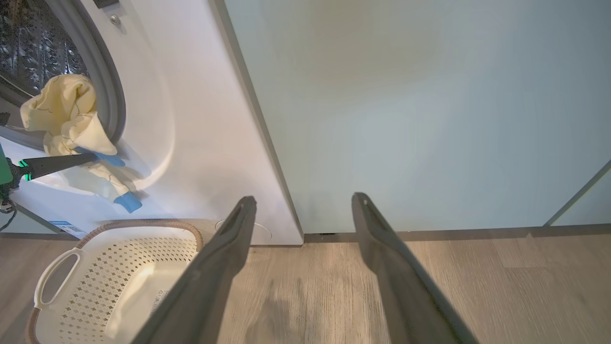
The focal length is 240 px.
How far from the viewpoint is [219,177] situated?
337mm

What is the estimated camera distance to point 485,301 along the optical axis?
39.9 cm

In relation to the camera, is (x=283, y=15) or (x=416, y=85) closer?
(x=283, y=15)

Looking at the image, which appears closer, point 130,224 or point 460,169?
point 460,169

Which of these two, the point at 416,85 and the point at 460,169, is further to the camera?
the point at 460,169

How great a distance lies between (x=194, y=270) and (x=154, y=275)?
0.607 metres

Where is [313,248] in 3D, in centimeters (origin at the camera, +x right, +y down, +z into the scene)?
(1.5, 16.5, 51.2)

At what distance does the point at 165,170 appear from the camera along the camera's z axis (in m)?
0.332

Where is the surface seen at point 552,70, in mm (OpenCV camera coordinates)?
(222, -93, 197)

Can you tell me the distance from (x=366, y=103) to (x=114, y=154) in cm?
34.7

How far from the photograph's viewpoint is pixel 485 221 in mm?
385

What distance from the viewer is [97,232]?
18.05 inches

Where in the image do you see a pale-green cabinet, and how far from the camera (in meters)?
[429,104], 0.231 meters

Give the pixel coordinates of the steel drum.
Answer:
[28, 47]

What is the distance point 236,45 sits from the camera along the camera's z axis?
200 millimetres

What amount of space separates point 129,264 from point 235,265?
61.4 cm

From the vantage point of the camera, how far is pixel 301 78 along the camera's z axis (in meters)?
0.217

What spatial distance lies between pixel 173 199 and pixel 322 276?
31.6 centimetres

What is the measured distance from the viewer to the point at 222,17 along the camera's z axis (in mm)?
184

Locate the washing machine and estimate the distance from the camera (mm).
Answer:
[191,119], 260 mm
